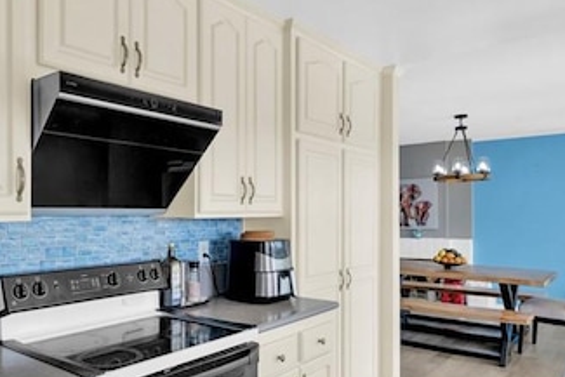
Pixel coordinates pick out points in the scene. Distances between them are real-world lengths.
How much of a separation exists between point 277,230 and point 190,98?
934 mm

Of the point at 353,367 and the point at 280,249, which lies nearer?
the point at 280,249

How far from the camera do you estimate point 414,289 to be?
18.0ft

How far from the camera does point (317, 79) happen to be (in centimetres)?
287

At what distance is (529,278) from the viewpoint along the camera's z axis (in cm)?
477

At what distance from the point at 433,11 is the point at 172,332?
6.66 ft

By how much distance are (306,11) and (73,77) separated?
57.2 inches

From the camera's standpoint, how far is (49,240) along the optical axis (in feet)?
5.90

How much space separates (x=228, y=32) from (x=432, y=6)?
40.4 inches

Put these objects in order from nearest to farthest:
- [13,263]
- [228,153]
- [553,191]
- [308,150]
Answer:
[13,263]
[228,153]
[308,150]
[553,191]

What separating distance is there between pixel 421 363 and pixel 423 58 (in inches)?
106

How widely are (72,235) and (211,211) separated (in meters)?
0.61

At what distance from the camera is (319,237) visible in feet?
9.36

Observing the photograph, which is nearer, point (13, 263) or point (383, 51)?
point (13, 263)

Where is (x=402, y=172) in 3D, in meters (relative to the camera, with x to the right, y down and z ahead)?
(1.82, -0.22, 7.97)

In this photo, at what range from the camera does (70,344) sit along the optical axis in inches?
63.2

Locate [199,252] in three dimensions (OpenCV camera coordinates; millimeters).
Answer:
(-454, 344, 2503)

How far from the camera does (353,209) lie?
3198 millimetres

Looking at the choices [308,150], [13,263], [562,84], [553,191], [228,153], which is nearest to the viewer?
[13,263]

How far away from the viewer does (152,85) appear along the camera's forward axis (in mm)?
1869

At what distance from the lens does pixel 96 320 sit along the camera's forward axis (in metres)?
1.89

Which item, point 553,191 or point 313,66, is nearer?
point 313,66

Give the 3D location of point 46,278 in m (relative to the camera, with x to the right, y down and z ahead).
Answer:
(-0.90, 0.34, 1.71)
